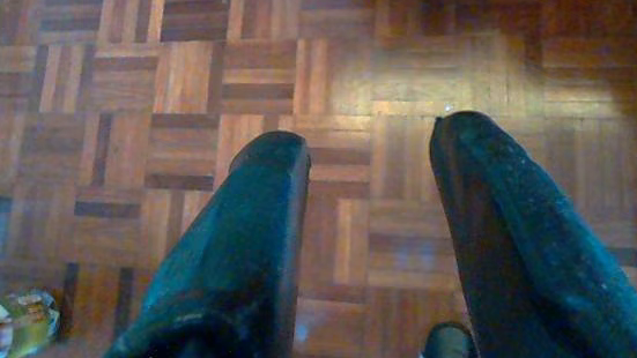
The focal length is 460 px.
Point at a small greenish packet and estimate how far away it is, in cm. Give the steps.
Location: (23, 321)
Edge pixels: (30, 290), (30, 353)
Size in pixels = 353 - 290 = 63 px
True size ≈ 9.4 cm
Distance = focal length × true size / size in pixels = 460 × 9.4 / 63 = 68.6 cm
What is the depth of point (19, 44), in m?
0.871
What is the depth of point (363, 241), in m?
0.705
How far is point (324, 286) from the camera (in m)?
0.706
